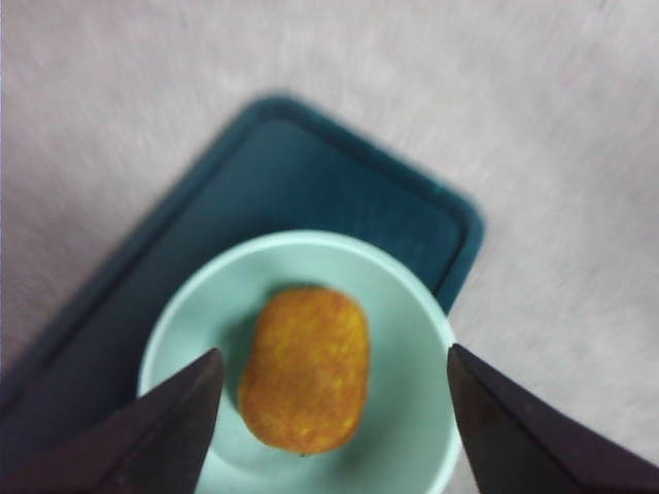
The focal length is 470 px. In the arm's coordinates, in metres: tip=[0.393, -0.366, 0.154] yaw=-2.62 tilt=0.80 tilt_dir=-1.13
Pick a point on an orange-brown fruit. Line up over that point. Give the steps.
Orange-brown fruit: pixel (306, 369)
Where the gripper would land: (325, 396)
Offset right in the picture ≈ -0.008 m
Offset up in the picture ≈ 0.010 m
Picture right, in the arm's axes = (cos(yaw), sin(yaw)) = (cos(-2.62), sin(-2.62)) = (-0.867, -0.498)
Picture up, in the arm's axes = (-sin(yaw), cos(yaw)) = (0.498, -0.867)
Move = offset right × picture right + offset up × picture up = -0.008 × (-0.867, -0.498) + 0.010 × (0.498, -0.867) = (0.012, -0.005) m
New position = tip + move = (0.393, -0.366) + (0.012, -0.005) = (0.405, -0.371) m
Length of the move = √(0.012² + (-0.005)²) = 0.013 m
Already lined up (within 0.02 m)? 0.013 < 0.02, so yes
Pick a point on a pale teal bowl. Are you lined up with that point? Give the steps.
Pale teal bowl: pixel (412, 340)
Where the gripper would land: (325, 396)
Offset right in the picture ≈ 0.040 m
Offset up in the picture ≈ 0.025 m
Picture right, in the arm's axes = (cos(yaw), sin(yaw)) = (cos(-2.62), sin(-2.62)) = (-0.867, -0.498)
Picture up, in the arm's axes = (-sin(yaw), cos(yaw)) = (0.498, -0.867)
Move = offset right × picture right + offset up × picture up = 0.040 × (-0.867, -0.498) + 0.025 × (0.498, -0.867) = (-0.022, -0.042) m
New position = tip + move = (0.393, -0.366) + (-0.022, -0.042) = (0.371, -0.408) m
Length of the move = √((-0.022)² + (-0.042)²) = 0.047 m
Lined up (within 0.02 m)? 0.047 ≥ 0.02, so no
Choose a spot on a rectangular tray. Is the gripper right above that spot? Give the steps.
Rectangular tray: pixel (288, 174)
Where the gripper would land: (325, 396)
Offset right in the picture ≈ -0.020 m
Offset up in the picture ≈ 0.132 m
Picture right, in the arm's axes = (cos(yaw), sin(yaw)) = (cos(-2.62), sin(-2.62)) = (-0.867, -0.498)
Picture up, in the arm's axes = (-sin(yaw), cos(yaw)) = (0.498, -0.867)
Move = offset right × picture right + offset up × picture up = -0.020 × (-0.867, -0.498) + 0.132 × (0.498, -0.867) = (0.083, -0.104) m
New position = tip + move = (0.393, -0.366) + (0.083, -0.104) = (0.476, -0.470) m
Length of the move = √(0.083² + (-0.104)²) = 0.133 m
Lined up (within 0.02 m)? 0.133 ≥ 0.02, so no
